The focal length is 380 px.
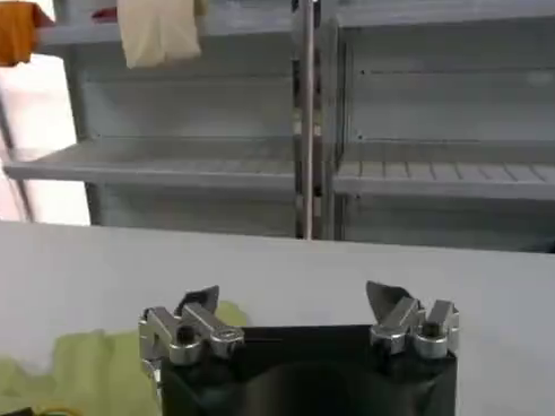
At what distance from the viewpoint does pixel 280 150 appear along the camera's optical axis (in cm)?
117.0

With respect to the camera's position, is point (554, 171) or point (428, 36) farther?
point (428, 36)

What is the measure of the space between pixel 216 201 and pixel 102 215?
1.669ft

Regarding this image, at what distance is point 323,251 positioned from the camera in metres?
0.428

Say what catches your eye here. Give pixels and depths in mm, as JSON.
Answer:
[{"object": "shirt", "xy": [90, 361], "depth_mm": 283}]

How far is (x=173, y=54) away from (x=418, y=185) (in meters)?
0.648

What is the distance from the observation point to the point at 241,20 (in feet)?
2.743

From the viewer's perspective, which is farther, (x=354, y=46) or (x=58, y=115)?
(x=58, y=115)

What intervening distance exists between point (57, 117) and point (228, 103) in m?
0.940

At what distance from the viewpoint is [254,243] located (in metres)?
0.453

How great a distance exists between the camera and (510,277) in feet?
1.198

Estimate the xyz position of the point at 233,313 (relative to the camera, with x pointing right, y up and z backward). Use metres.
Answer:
(-0.039, -0.093, -0.329)

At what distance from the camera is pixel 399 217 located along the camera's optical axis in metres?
1.255

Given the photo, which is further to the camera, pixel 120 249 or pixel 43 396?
pixel 120 249

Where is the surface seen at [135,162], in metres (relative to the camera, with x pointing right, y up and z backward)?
(-0.421, 0.135, -1.120)

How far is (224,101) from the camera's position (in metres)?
1.285

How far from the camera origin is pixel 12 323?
1.088 ft

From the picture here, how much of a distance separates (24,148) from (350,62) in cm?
165.6
